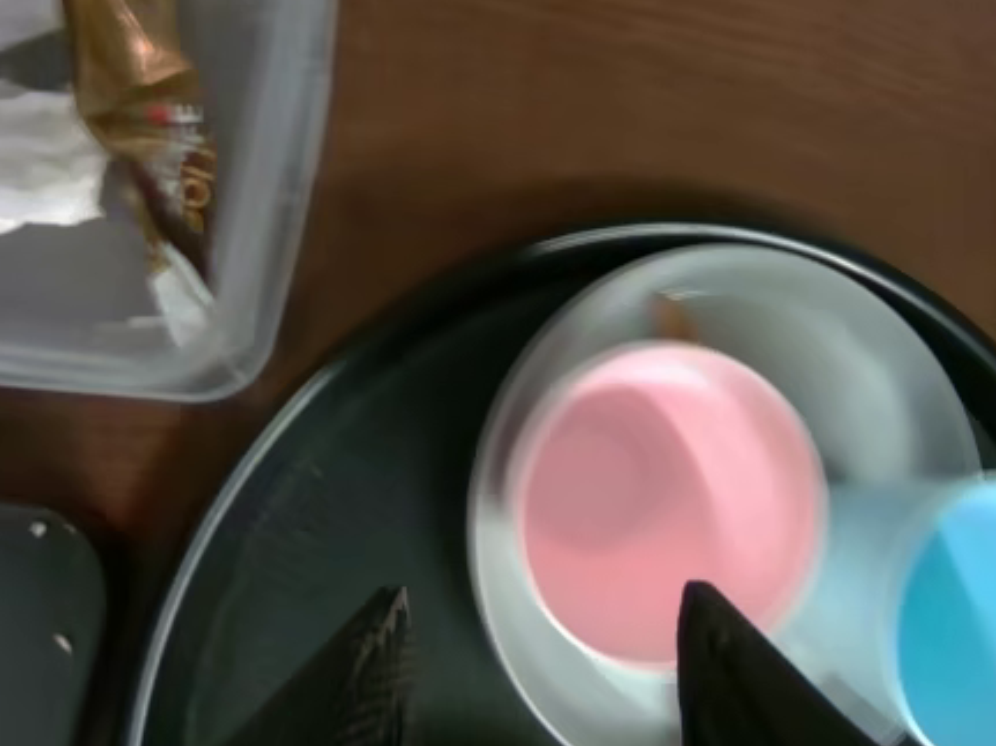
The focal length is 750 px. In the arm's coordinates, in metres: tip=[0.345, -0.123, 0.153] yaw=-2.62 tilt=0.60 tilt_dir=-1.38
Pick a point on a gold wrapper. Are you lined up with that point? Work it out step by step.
Gold wrapper: at (137, 86)
Spot straight below the gripper: (442, 509)
Offset right in the image ≈ -0.092 m
Offset up in the image ≈ 0.123 m
Image right, in the arm's axes = (cos(yaw), sin(yaw)) = (cos(-2.62), sin(-2.62)) = (-0.867, -0.498)
Image up, in the arm's axes = (-sin(yaw), cos(yaw)) = (0.498, -0.867)
Move = offset right * image right + offset up * image up = -0.092 * (-0.867, -0.498) + 0.123 * (0.498, -0.867) = (0.141, -0.061) m
Goal = tip + move = (0.345, -0.123) + (0.141, -0.061) = (0.486, -0.184) m
Distance to move = sqrt(0.141^2 + (-0.061)^2) = 0.154 m
Lined up (within 0.02 m)? 0.154 >= 0.02, so no
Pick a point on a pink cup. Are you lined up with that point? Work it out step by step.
Pink cup: at (666, 467)
Spot straight below the gripper: (442, 509)
Offset right in the image ≈ 0.076 m
Offset up in the image ≈ 0.014 m
Image right, in the arm's axes = (cos(yaw), sin(yaw)) = (cos(-2.62), sin(-2.62)) = (-0.867, -0.498)
Image up, in the arm's axes = (-sin(yaw), cos(yaw)) = (0.498, -0.867)
Move = offset right * image right + offset up * image up = 0.076 * (-0.867, -0.498) + 0.014 * (0.498, -0.867) = (-0.059, -0.050) m
Goal = tip + move = (0.345, -0.123) + (-0.059, -0.050) = (0.286, -0.173) m
Distance to move = sqrt((-0.059)^2 + (-0.050)^2) = 0.077 m
Lined up (within 0.02 m)? 0.077 >= 0.02, so no
